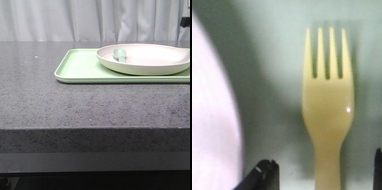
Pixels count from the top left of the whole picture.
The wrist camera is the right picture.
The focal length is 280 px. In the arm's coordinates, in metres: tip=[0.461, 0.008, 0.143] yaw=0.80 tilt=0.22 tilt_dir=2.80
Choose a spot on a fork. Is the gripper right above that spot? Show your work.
Fork: at (327, 143)
Where the gripper would land: (330, 157)
Gap right in the image ≈ -0.002 m
Gap up in the image ≈ 0.008 m
Image right, in the arm's axes = (cos(yaw), sin(yaw)) = (cos(0.80), sin(0.80)) = (0.697, 0.717)
Image up, in the arm's axes = (-sin(yaw), cos(yaw)) = (-0.717, 0.697)
Move = gap right × image right + gap up × image up = -0.002 × (0.697, 0.717) + 0.008 × (-0.717, 0.697) = (-0.007, 0.004) m
Target = tip + move = (0.461, 0.008) + (-0.007, 0.004) = (0.454, 0.012) m
Distance to move = √((-0.007)² + 0.004²) = 0.008 m
Lined up (within 0.02 m)? 0.008 < 0.02, so yes
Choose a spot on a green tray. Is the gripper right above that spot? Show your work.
Green tray: at (377, 58)
Where the gripper would land: (330, 157)
Gap right in the image ≈ 0.023 m
Gap up in the image ≈ 0.049 m
Image right, in the arm's axes = (cos(yaw), sin(yaw)) = (cos(0.80), sin(0.80)) = (0.697, 0.717)
Image up, in the arm's axes = (-sin(yaw), cos(yaw)) = (-0.717, 0.697)
Move = gap right × image right + gap up × image up = 0.023 × (0.697, 0.717) + 0.049 × (-0.717, 0.697) = (-0.019, 0.051) m
Target = tip + move = (0.461, 0.008) + (-0.019, 0.051) = (0.442, 0.059) m
Distance to move = √((-0.019)² + 0.051²) = 0.054 m
Lined up (within 0.02 m)? 0.054 ≥ 0.02, so no
